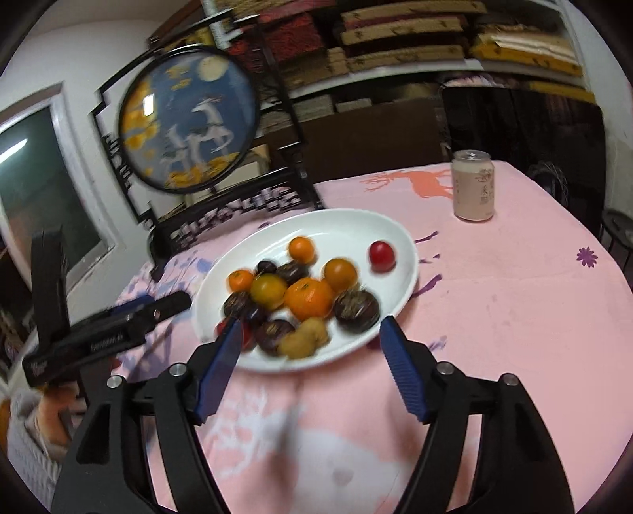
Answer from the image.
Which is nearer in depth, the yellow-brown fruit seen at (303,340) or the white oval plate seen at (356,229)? yellow-brown fruit
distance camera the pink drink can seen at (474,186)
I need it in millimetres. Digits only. 253
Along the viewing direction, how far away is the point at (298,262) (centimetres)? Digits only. 27.9
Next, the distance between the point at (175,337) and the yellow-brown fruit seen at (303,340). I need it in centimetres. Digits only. 19.4
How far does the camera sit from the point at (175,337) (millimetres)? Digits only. 268
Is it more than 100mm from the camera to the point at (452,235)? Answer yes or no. Yes.
